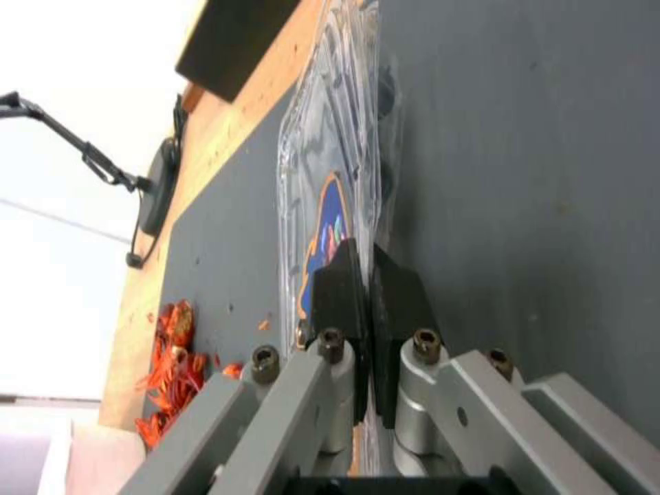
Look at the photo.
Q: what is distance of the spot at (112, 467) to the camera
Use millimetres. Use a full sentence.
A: From where the picture was taken, the spot at (112, 467) is about 388 millimetres away.
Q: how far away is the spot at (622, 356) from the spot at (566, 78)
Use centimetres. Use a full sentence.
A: The vector from the spot at (566, 78) to the spot at (622, 356) has a length of 8.7 centimetres.
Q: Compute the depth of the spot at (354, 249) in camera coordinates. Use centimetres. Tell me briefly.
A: The depth of the spot at (354, 249) is 13.0 centimetres.
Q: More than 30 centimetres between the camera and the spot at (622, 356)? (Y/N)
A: N
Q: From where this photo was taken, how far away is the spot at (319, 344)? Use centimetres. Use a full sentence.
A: The distance between the lens and the spot at (319, 344) is 8.8 centimetres.
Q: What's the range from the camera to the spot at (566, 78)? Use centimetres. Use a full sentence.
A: The range from the camera to the spot at (566, 78) is 14.0 centimetres.
